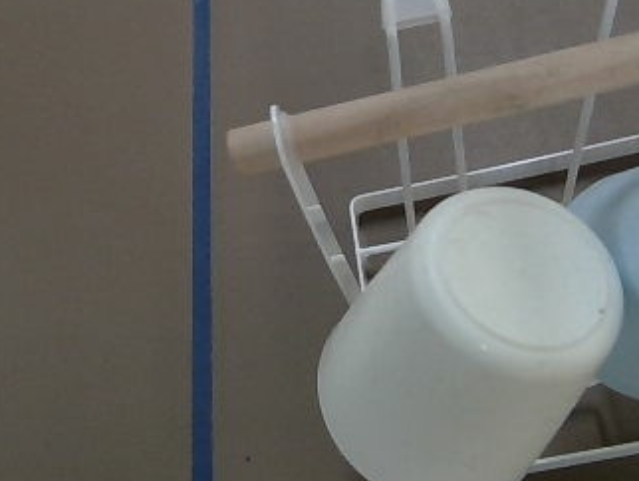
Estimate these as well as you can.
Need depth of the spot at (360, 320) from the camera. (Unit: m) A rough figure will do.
About 0.26 m from the camera.

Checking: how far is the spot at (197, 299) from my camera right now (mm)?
434 mm, roughly.

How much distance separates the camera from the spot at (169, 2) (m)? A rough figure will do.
Roughly 0.52 m from the viewpoint.

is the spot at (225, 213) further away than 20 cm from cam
Yes

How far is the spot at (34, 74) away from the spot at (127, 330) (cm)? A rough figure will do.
I'd say 18 cm.

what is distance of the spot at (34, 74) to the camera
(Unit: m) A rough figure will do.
Estimated at 0.52 m.

